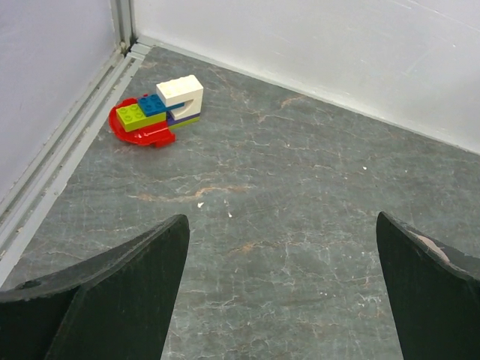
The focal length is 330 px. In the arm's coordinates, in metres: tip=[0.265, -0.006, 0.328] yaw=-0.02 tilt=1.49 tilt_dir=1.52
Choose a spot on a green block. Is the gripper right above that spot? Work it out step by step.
Green block: at (133, 119)
Going straight down, the gripper lands at: (208, 335)
Error right in the image: about -0.150 m
Error up in the image: about 0.280 m
Image right, in the arm's axes = (cos(yaw), sin(yaw)) = (cos(-0.02), sin(-0.02)) = (1.000, -0.020)
Image up, in the arm's axes = (-sin(yaw), cos(yaw)) = (0.020, 1.000)
Move = error right * image right + error up * image up = -0.150 * (1.000, -0.020) + 0.280 * (0.020, 1.000) = (-0.144, 0.283) m
Target = tip + move = (0.265, -0.006) + (-0.144, 0.283) = (0.121, 0.277) m
Distance to move = sqrt((-0.144)^2 + 0.283^2) = 0.318 m
Lined up (within 0.02 m)? 0.318 >= 0.02, so no
